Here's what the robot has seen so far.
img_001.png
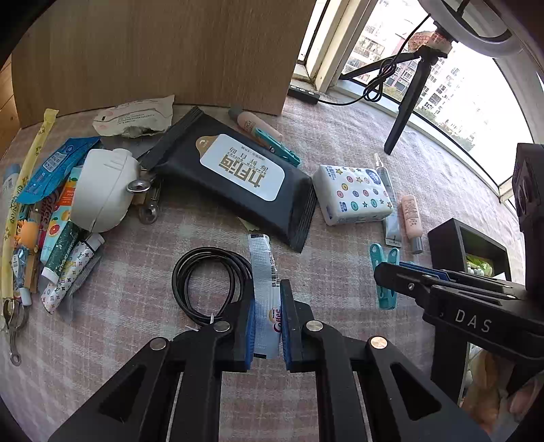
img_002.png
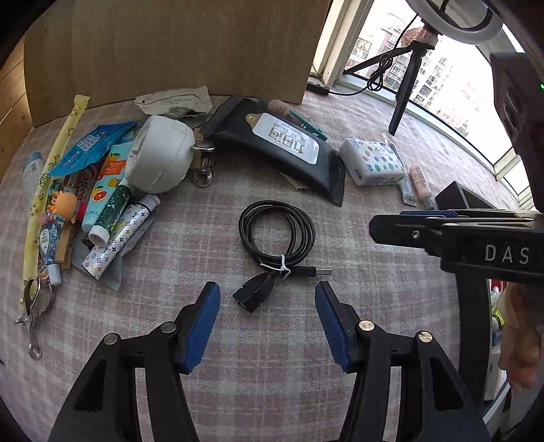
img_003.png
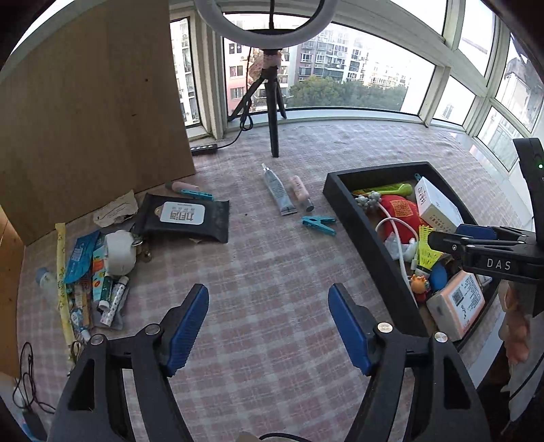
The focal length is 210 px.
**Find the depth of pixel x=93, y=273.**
Roughly 9.3 in

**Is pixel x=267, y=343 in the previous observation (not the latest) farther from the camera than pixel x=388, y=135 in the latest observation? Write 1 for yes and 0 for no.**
0

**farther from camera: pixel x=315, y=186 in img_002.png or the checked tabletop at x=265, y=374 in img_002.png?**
Pixel x=315, y=186 in img_002.png

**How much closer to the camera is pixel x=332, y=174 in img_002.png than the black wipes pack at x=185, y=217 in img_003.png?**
4.0 in

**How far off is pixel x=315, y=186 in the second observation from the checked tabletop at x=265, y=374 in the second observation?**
Roughly 6.3 in

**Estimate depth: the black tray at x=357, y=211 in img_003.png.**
Roughly 11.0 in

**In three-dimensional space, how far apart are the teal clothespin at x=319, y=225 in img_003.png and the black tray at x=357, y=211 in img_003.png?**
Roughly 2.4 in

